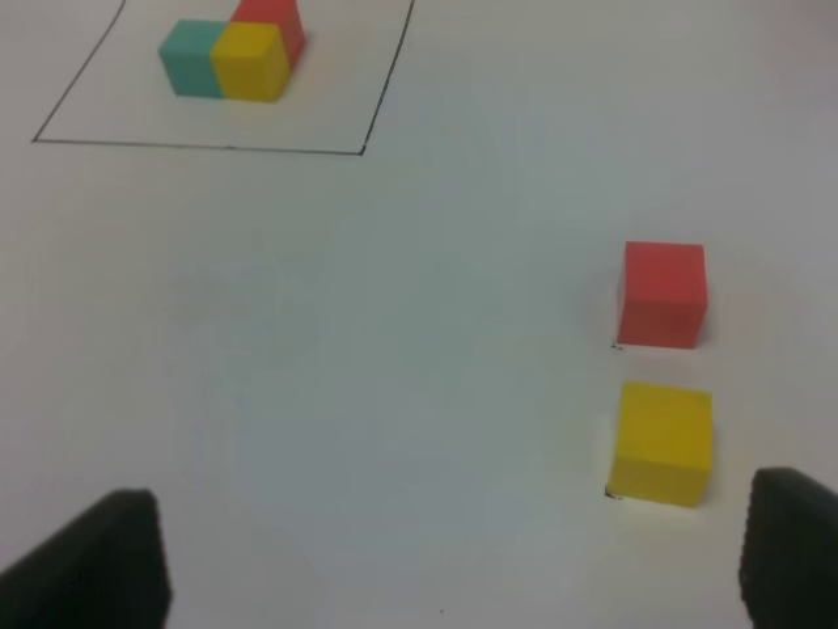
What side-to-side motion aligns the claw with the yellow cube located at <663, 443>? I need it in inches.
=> Right 4.3 in
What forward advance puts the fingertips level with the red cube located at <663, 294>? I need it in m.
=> Roughly 0.275 m
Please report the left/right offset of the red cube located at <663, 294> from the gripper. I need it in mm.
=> Right 128 mm
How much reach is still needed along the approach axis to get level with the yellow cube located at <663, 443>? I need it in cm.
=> Roughly 20.2 cm
